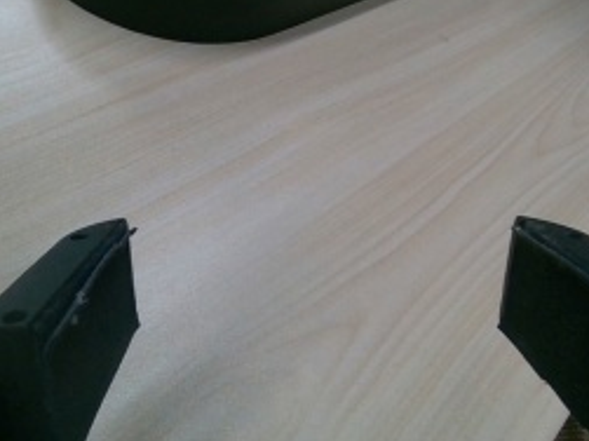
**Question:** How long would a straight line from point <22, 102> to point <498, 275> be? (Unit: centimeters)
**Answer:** Approx. 19.1 centimeters

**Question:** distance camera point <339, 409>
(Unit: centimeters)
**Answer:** Approx. 15.6 centimeters

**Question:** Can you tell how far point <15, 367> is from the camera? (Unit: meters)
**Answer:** Approx. 0.063 meters

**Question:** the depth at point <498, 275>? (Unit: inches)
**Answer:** Approx. 8.0 inches

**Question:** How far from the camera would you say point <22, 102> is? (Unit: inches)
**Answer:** Approx. 7.1 inches

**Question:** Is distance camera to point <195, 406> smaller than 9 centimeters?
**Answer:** Nope

